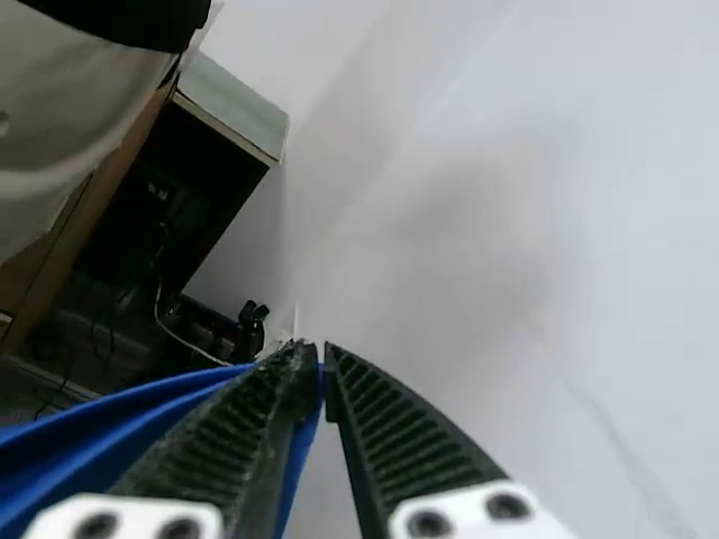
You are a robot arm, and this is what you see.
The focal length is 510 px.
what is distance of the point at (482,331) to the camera 56.0 cm
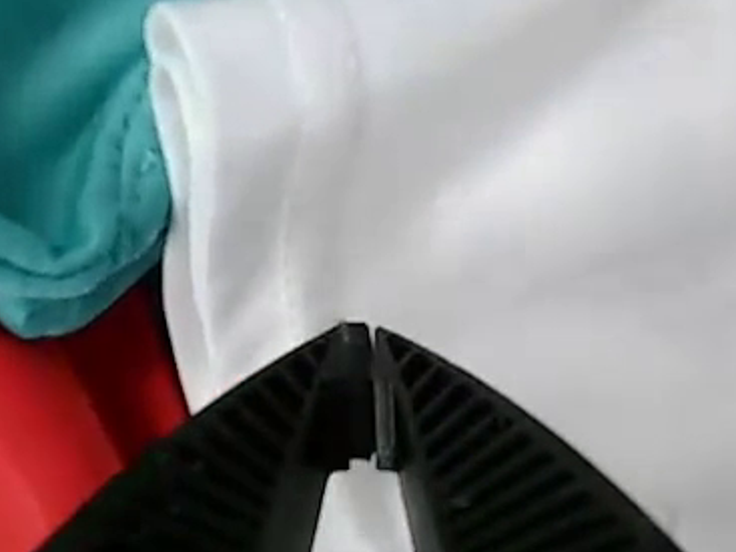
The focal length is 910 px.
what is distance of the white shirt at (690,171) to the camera 13.1 cm
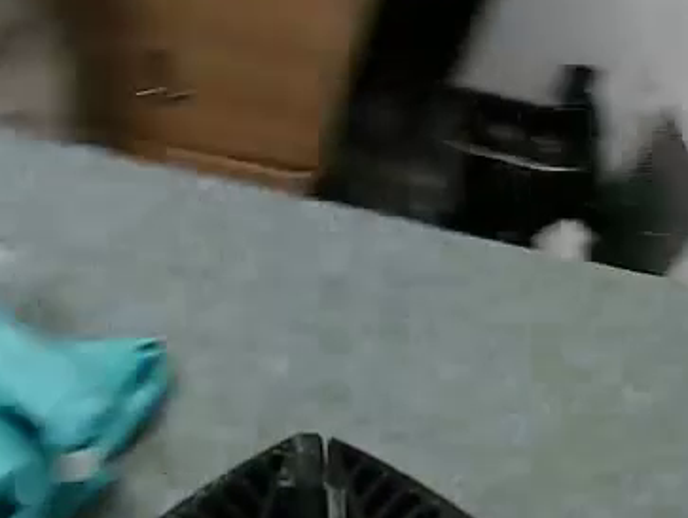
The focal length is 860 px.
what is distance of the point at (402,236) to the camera 53.2 cm
